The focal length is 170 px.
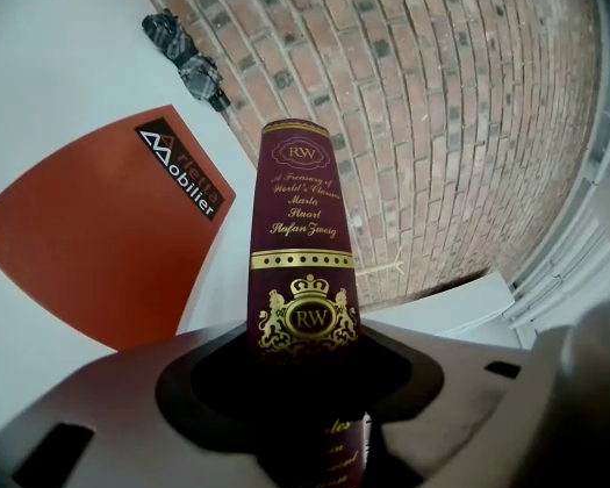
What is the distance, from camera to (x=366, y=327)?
9.7 centimetres

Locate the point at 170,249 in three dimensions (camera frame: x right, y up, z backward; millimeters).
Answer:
(-128, -6, -143)

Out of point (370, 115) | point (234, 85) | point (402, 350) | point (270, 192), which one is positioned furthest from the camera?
point (370, 115)

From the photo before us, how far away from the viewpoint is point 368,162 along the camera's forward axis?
0.456 metres

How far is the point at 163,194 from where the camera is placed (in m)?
0.145

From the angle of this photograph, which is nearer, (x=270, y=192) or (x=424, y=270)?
(x=270, y=192)

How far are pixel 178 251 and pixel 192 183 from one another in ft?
0.296

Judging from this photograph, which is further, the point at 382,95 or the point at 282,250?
the point at 382,95

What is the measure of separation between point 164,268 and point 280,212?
12.6cm

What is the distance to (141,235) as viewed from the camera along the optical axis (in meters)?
0.117

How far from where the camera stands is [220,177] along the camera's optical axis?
0.240 meters

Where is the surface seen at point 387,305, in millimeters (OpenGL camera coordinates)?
(619, -462, -1229)

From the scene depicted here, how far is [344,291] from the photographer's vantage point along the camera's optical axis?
9.2 cm

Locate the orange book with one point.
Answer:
(93,242)

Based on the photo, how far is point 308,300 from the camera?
0.275 feet

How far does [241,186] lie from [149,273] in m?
0.291

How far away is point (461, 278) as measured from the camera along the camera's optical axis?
1038 millimetres

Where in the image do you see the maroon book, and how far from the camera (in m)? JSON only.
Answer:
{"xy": [300, 228], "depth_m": 0.093}

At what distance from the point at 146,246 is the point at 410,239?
842 mm
